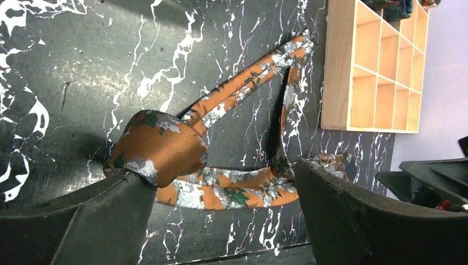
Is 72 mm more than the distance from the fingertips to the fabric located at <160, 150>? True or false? true
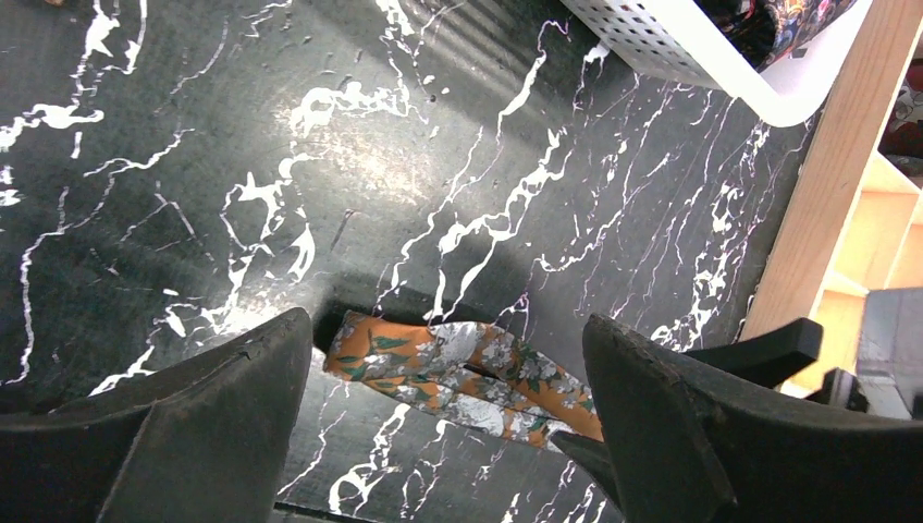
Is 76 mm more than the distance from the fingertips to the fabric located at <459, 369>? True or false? false
